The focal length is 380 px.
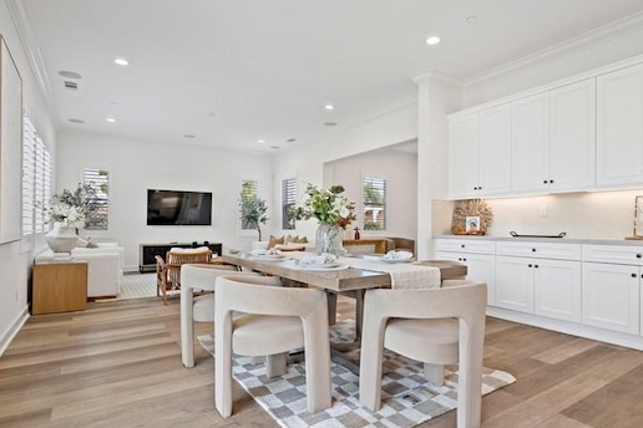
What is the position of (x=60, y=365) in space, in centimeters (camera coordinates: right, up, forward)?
(-193, -112, 281)

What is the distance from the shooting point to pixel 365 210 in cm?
893

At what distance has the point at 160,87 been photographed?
17.4 ft

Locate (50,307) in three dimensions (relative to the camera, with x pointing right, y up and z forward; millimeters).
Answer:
(-3132, -1093, 4412)

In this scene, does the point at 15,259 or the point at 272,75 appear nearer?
the point at 15,259

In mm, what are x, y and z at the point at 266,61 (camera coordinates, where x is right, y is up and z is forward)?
(-641, 1773, 4435)

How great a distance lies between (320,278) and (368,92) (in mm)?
3950

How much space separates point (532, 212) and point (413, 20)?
256cm

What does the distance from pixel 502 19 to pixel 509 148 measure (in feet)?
4.60

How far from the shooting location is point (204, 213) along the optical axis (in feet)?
30.4

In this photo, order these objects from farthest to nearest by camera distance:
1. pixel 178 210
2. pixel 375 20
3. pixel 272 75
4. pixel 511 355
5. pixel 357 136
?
pixel 178 210 > pixel 357 136 > pixel 272 75 > pixel 375 20 > pixel 511 355

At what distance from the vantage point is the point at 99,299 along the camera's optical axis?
511 centimetres

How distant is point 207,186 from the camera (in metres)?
9.34

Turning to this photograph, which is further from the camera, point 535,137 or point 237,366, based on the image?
point 535,137

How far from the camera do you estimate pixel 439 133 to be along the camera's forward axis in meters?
4.82

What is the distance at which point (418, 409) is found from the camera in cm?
208

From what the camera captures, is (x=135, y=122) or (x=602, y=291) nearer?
(x=602, y=291)

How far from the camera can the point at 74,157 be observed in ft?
26.0

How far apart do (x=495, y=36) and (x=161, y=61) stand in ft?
12.0

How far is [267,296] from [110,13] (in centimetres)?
312

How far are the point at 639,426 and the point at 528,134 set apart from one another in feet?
9.78

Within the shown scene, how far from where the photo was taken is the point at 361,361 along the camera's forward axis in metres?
2.10

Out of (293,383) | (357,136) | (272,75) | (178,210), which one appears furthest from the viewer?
(178,210)
